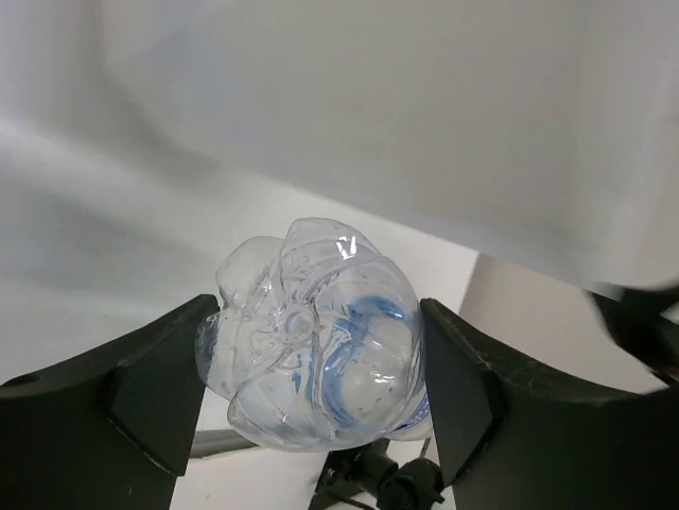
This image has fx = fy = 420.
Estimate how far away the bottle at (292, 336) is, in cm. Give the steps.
Physical span ≈ 7.2 cm
Edges: (196, 345), (421, 325)
Apparent span = √((421 − 196)² + (345 − 325)²) = 226 px
Distance = focal length × physical span / apparent span = 420 × 7.2 / 226 = 13.4 cm
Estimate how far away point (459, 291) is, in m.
0.869
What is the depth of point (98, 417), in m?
0.073
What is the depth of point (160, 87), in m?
0.237
